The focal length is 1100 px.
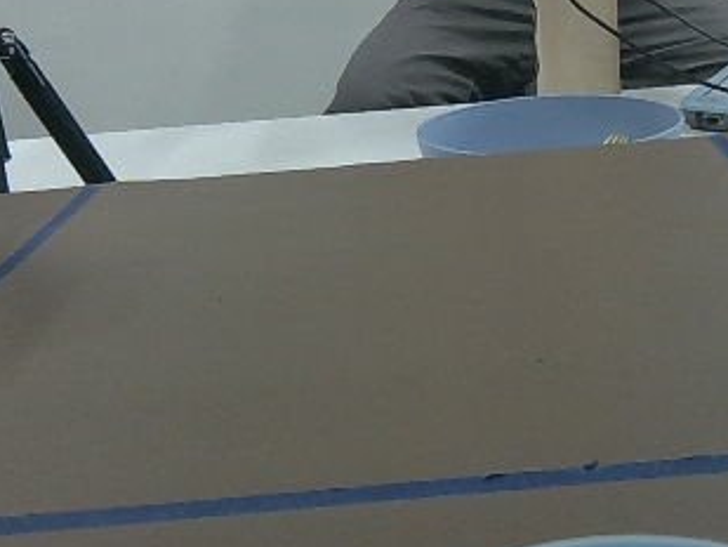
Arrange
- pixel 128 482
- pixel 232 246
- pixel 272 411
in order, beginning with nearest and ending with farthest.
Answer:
pixel 128 482 < pixel 272 411 < pixel 232 246

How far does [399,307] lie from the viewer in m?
0.473

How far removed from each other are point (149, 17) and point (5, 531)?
7.511 feet

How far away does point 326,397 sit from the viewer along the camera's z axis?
15.77 inches

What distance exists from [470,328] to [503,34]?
1137 millimetres

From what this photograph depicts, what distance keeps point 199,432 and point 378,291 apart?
132mm

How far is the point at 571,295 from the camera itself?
464 mm

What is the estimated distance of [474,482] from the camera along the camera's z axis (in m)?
0.334

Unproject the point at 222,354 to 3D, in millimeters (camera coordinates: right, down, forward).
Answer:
(-56, 32, 449)

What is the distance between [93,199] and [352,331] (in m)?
0.297

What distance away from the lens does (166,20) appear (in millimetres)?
2507

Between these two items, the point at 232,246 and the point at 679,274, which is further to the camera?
the point at 232,246

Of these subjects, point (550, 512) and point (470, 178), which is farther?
point (470, 178)

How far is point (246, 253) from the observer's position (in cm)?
56.6

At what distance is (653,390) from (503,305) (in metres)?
0.101

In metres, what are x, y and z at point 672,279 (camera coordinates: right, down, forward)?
(0.135, 0.003, 0.468)

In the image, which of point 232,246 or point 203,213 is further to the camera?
point 203,213

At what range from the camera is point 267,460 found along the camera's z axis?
363 mm

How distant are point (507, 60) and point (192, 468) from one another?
48.16 inches

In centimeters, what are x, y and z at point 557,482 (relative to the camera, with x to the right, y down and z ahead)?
(5.8, 6.3, 32.7)

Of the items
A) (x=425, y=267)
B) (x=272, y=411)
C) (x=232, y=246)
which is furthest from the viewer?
(x=232, y=246)

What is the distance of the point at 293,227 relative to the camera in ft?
1.972

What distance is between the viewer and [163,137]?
134.8 centimetres
